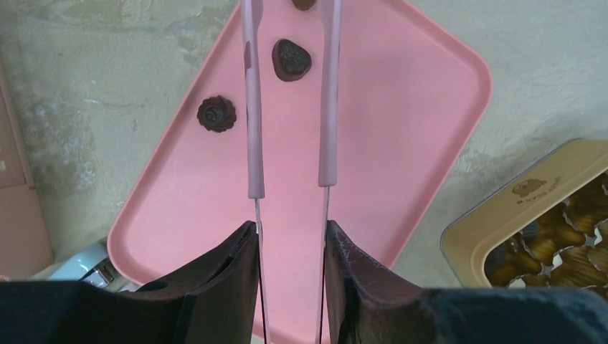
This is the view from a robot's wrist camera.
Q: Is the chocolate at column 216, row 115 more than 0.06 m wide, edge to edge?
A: no
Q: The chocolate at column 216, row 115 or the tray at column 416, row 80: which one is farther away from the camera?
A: The tray is the farther one.
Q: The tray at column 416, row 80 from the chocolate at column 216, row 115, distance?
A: Just about 172 mm.
